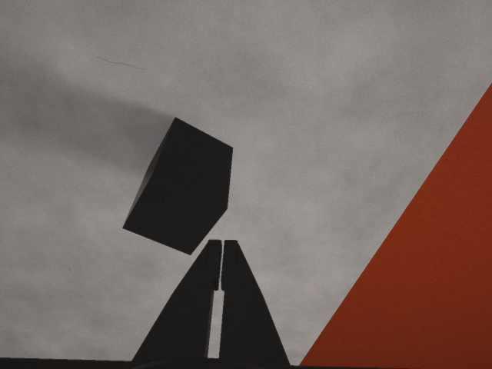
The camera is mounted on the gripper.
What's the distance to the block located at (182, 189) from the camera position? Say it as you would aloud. sixteen centimetres
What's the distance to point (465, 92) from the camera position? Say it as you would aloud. eighteen centimetres
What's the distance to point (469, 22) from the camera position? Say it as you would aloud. sixteen centimetres
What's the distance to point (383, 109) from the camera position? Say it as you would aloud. nineteen centimetres
